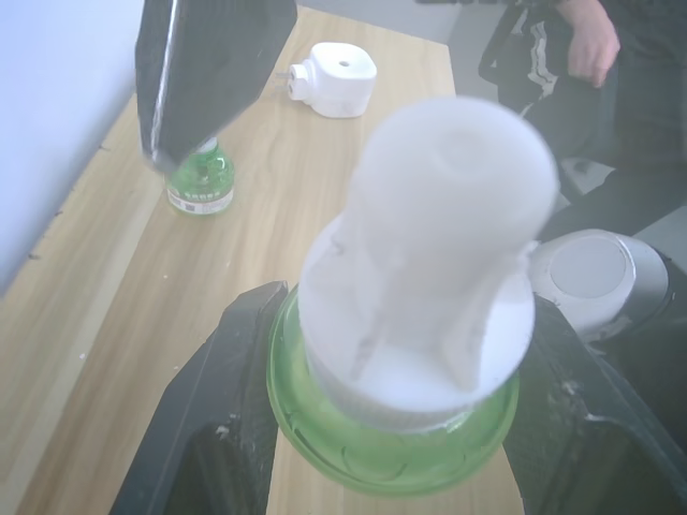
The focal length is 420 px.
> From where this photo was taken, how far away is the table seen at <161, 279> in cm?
26.4
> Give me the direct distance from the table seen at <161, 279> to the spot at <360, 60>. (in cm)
24.8
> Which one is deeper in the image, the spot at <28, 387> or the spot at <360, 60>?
spot at <360, 60>
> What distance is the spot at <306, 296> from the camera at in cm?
6.3
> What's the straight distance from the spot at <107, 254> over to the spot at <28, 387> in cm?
8.8
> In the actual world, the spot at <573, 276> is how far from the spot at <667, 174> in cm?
77.7
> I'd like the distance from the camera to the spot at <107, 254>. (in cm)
27.0
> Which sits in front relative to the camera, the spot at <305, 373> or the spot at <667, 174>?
spot at <305, 373>
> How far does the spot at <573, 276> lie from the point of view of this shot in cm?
34.0
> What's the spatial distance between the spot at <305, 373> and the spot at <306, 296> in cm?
1.3
